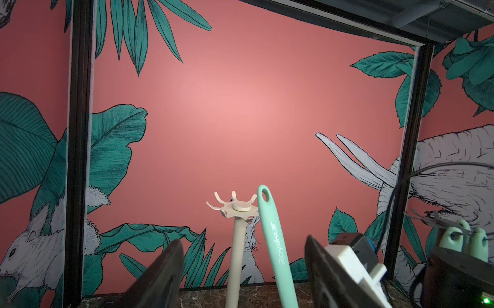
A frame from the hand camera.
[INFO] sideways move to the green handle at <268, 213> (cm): right by 2.5
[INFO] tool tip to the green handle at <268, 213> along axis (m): 0.063
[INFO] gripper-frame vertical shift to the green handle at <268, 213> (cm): down by 4.1
